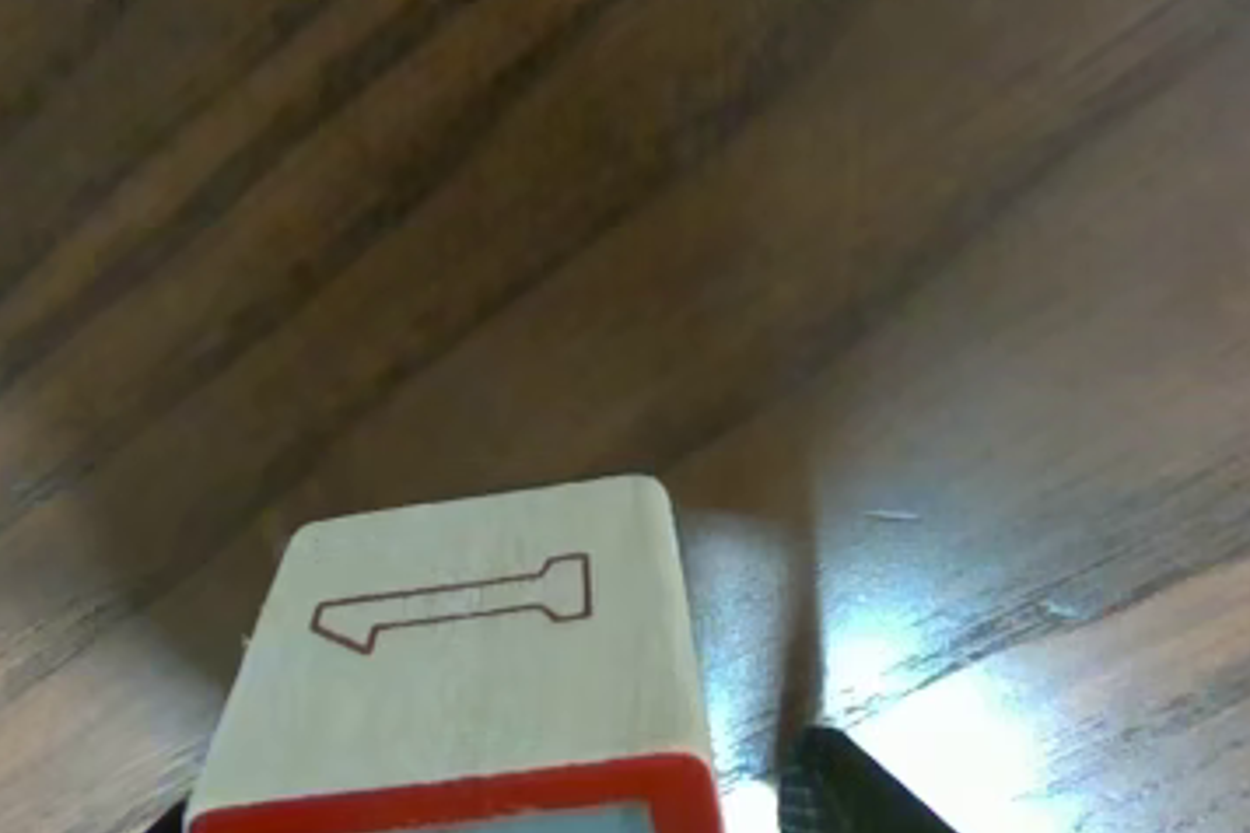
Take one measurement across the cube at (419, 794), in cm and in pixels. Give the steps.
Real span ≈ 3.0 cm
Edge pixels: (185, 830), (708, 751)
Span in the image = √((708 - 185)² + (830 - 751)²) = 529 px
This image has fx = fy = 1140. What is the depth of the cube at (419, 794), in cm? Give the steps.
Distance from the camera = focal length × real span / span in the image = 1140 × 3.0 / 529 = 6.5 cm
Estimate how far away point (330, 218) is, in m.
0.079
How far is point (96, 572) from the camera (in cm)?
9.2
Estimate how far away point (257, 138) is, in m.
0.077
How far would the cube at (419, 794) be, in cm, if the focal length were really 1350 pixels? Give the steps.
Distance from the camera = focal length × real span / span in the image = 1350 × 3.0 / 529 = 7.7 cm
